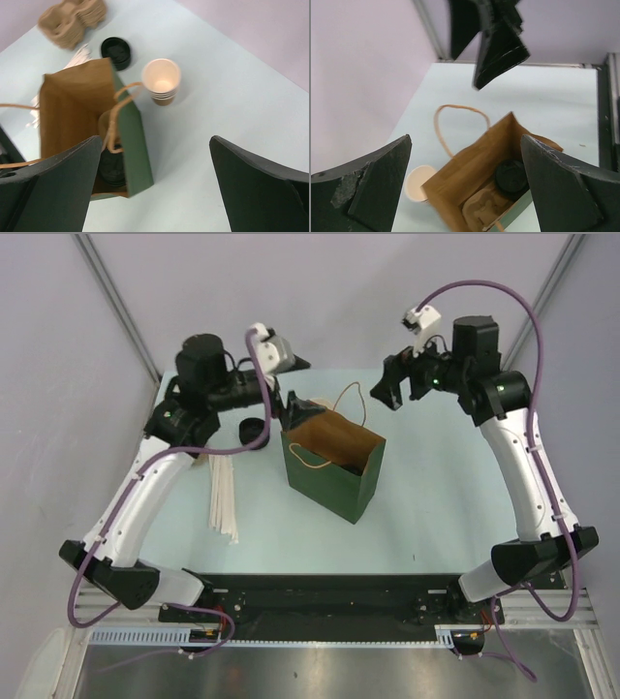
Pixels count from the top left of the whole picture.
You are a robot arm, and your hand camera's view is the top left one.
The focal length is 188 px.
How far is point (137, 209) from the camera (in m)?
0.471
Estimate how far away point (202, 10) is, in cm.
60.5
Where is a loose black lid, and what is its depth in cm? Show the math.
Pixel: (115, 50)
Edge pixels: (104, 40), (129, 63)
Size in the image = √((129 − 104)² + (63 − 40)²) = 34 px
Physical size ≈ 9.9 cm
Distance from the camera = focal length × physical size / size in the image = 188 × 9.9 / 34 = 54.7 cm
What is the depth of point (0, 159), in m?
0.533
